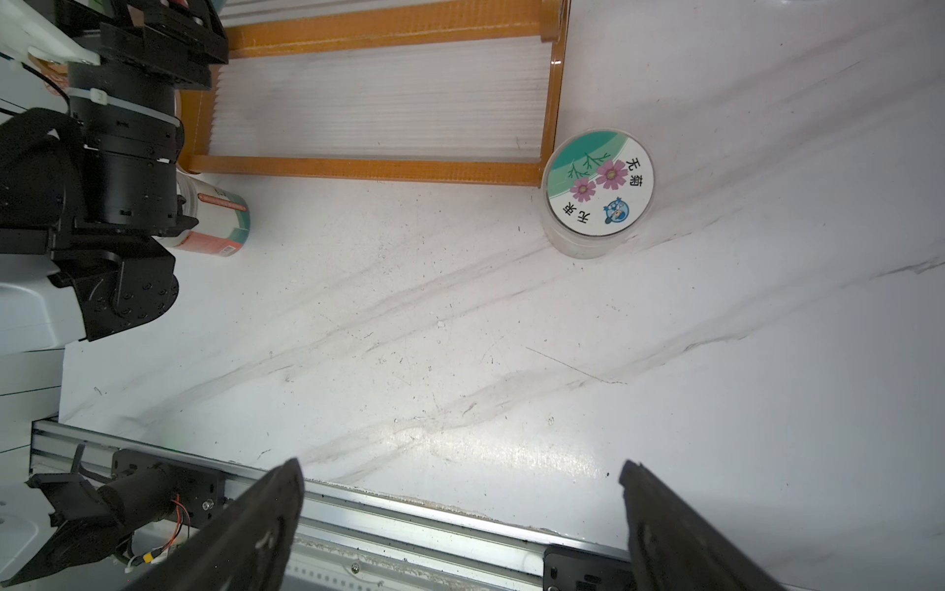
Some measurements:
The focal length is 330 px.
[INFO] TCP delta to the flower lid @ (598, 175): right by 0.10 meters, up by 0.05 meters, forward by 0.20 meters
